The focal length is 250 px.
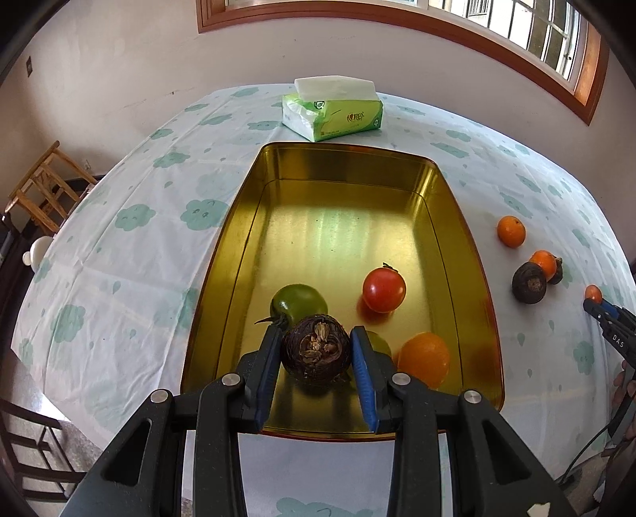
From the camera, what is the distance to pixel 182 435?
61mm

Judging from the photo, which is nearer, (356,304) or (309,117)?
(356,304)

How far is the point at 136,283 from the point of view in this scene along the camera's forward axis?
0.182m

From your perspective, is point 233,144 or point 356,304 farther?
point 233,144

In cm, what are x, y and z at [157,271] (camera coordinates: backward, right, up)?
(-19.0, -14.5, -0.1)

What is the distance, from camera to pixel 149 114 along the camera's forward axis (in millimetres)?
796

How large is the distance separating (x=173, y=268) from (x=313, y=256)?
0.126 meters

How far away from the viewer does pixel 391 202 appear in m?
0.243

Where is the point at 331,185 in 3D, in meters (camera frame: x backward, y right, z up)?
(-0.252, 0.016, 0.090)

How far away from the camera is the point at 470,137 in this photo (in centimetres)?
38.4

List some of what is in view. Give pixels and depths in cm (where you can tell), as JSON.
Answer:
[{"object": "dark brown water chestnut", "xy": [316, 350]}, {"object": "orange", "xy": [423, 359], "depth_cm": 12.8}, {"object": "green tomato", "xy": [298, 304], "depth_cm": 14.2}, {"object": "gold-lined toffee tin", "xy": [350, 167], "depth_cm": 23.6}, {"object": "red tomato", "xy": [384, 289], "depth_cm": 15.8}, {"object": "green tissue pack", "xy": [332, 109], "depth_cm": 28.1}]

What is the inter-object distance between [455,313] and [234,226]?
185 mm

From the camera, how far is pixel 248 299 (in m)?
0.178

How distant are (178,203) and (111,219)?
109mm

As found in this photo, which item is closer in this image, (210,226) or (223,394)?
(223,394)

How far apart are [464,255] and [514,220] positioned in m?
0.127

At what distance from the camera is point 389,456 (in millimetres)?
119

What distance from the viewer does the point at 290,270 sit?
0.194 meters
